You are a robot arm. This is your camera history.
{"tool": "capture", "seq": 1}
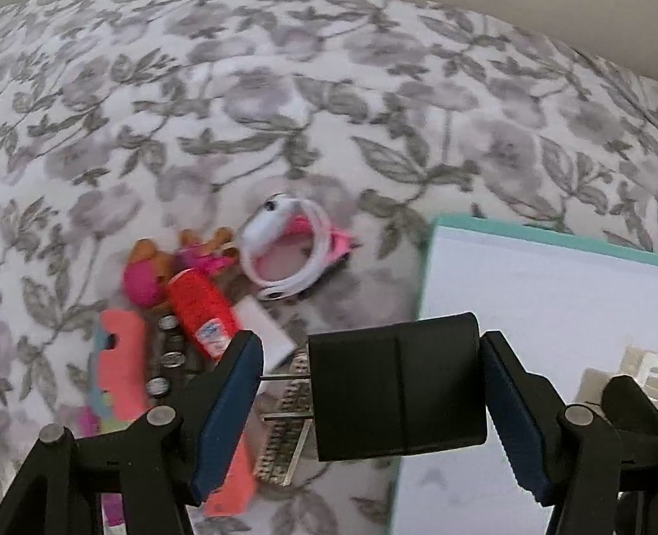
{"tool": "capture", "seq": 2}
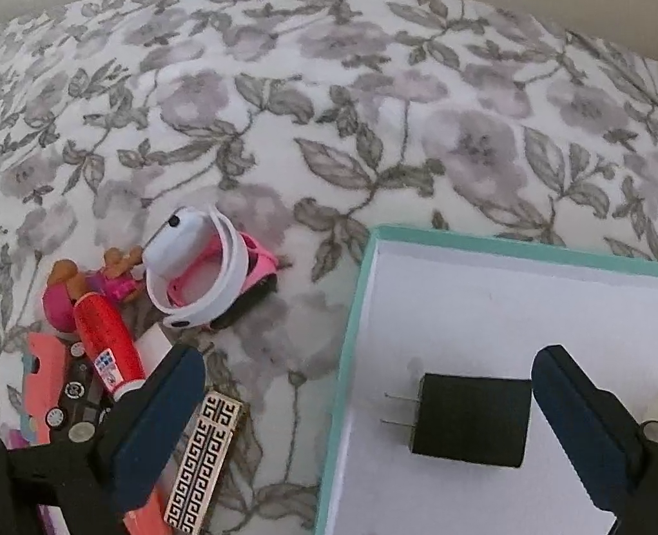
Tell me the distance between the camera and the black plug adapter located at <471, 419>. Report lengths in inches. 6.1 inches
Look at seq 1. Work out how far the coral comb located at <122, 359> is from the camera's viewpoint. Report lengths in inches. 8.5 inches
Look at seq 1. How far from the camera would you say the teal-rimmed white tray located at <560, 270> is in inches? 9.8 inches
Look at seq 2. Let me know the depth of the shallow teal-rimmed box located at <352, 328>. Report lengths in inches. 7.0 inches
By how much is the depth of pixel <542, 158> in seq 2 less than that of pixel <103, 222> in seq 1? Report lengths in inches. 1.7 inches
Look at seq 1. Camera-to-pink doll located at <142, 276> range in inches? 8.7 inches
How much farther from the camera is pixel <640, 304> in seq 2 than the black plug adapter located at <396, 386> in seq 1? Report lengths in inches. 3.2 inches
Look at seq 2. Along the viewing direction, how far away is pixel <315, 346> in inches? 8.0 inches
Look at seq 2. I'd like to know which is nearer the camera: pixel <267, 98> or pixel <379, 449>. pixel <379, 449>
